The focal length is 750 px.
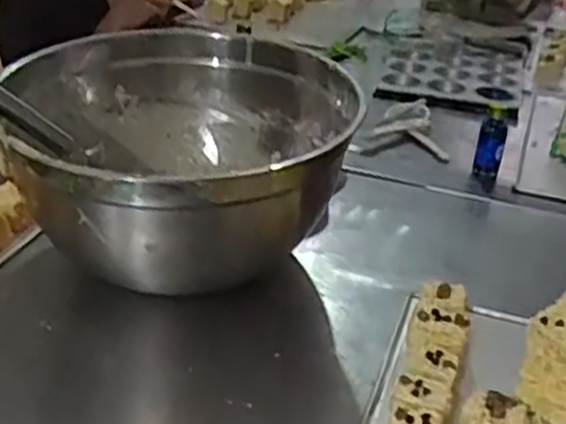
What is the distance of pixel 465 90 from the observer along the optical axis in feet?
3.724

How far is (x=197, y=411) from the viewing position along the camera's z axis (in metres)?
0.534

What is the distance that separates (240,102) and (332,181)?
0.571 ft

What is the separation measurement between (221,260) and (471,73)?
71.8cm

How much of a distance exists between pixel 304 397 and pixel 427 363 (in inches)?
3.77

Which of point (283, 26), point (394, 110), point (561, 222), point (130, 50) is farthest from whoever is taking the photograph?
point (283, 26)

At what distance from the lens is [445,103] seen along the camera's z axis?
1087mm

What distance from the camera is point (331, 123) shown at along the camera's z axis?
69.4cm

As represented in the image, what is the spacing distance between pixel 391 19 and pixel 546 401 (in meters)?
0.899

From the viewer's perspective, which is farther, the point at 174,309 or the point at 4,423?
the point at 174,309

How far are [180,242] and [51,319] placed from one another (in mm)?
143

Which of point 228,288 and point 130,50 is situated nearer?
point 228,288

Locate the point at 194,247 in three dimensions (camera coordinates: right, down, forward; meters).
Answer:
(-0.068, 0.027, 0.573)

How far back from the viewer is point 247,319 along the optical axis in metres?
0.617

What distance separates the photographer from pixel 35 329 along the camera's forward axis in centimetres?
60.6

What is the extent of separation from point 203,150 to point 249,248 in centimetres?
19.7

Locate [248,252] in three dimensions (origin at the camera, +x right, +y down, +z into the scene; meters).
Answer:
(-0.028, 0.034, 0.625)

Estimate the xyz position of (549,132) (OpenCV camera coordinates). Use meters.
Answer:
(0.385, -0.114, 1.085)

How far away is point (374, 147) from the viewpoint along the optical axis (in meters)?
0.930

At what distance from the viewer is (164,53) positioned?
72.7 centimetres

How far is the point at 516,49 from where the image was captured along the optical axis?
128.8 centimetres

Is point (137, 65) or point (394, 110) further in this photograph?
point (394, 110)

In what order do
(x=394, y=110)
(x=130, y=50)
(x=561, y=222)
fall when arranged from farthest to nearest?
(x=394, y=110)
(x=561, y=222)
(x=130, y=50)
